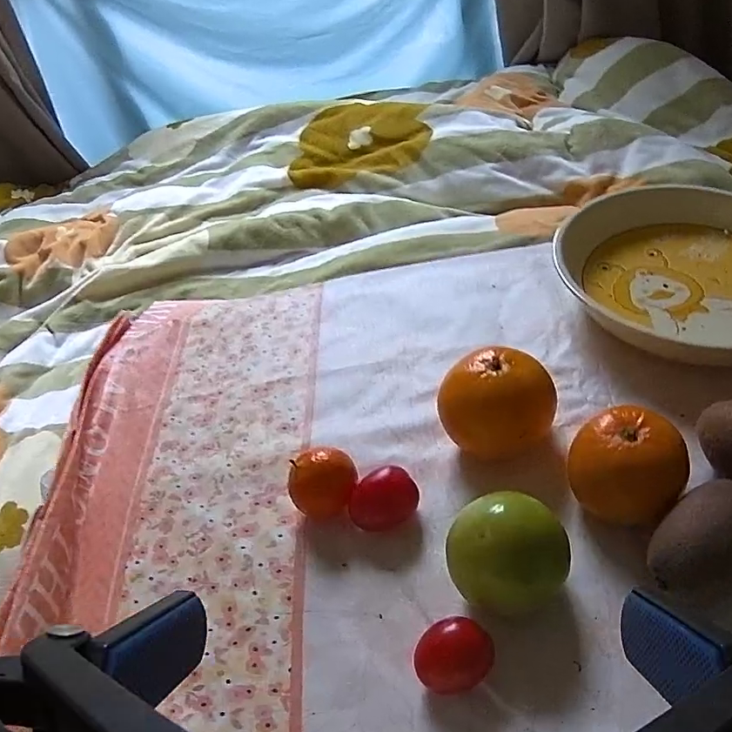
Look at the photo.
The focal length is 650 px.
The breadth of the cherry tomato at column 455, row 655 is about 3.3 centimeters.
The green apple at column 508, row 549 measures 5.2 centimeters across.
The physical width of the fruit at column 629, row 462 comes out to 5.6 centimeters.
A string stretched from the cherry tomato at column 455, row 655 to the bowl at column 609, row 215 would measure 34.8 centimeters.
